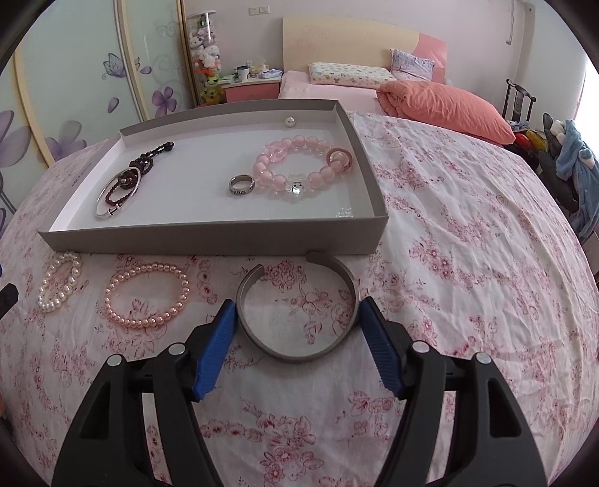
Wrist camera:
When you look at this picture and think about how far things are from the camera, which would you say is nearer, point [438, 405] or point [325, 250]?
Point [438, 405]

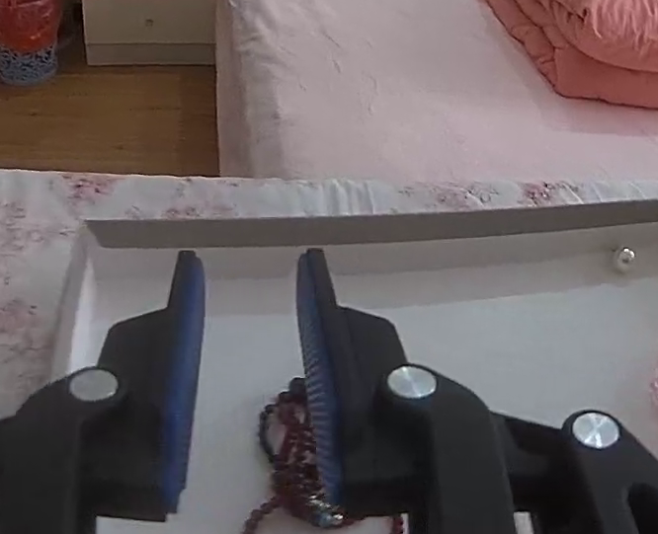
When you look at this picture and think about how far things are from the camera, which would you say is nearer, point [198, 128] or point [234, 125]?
Point [234, 125]

